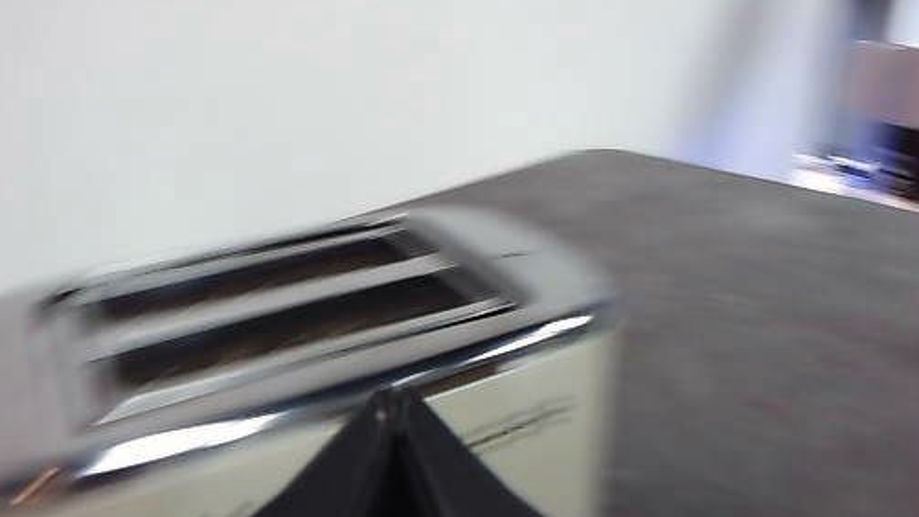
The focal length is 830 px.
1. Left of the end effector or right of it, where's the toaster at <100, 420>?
left
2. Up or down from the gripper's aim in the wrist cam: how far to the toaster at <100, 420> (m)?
0.060 meters down
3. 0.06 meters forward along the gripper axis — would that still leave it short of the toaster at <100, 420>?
yes
